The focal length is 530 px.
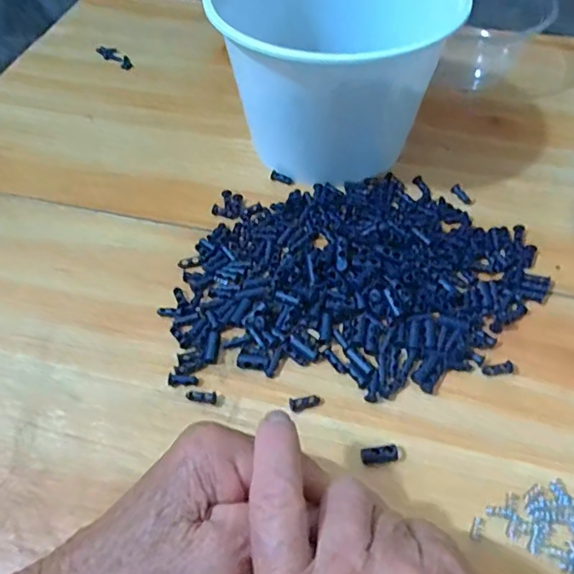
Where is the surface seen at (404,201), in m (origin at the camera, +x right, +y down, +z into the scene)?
(0.083, -0.061, 0.373)

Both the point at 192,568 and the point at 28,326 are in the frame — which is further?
the point at 28,326

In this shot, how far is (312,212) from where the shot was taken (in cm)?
36.7

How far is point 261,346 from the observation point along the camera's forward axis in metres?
0.306

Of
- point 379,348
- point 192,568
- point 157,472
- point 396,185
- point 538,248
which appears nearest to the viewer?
point 192,568

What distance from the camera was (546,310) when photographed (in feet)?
1.053

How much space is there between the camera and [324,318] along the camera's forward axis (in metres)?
0.314

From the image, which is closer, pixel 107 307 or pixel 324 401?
pixel 324 401

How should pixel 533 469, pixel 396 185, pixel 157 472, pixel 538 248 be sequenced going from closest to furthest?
pixel 157 472 < pixel 533 469 < pixel 538 248 < pixel 396 185

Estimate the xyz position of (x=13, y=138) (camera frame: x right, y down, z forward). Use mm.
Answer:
(-221, -120, 426)

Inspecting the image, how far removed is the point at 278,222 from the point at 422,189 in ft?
0.360

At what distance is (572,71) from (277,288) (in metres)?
0.361

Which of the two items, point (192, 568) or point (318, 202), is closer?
point (192, 568)

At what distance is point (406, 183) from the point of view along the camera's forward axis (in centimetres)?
38.6

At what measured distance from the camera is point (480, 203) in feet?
1.234

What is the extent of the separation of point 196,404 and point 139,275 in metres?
0.104

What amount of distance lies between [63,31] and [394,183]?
0.416 metres

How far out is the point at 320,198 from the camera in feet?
1.234

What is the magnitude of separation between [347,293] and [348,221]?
0.061 m

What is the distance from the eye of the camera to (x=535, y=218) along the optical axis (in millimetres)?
366

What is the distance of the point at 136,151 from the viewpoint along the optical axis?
47.1 centimetres

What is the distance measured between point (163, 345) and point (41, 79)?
14.24 inches

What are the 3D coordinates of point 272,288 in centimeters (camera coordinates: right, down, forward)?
(-0.9, 0.1, 32.6)
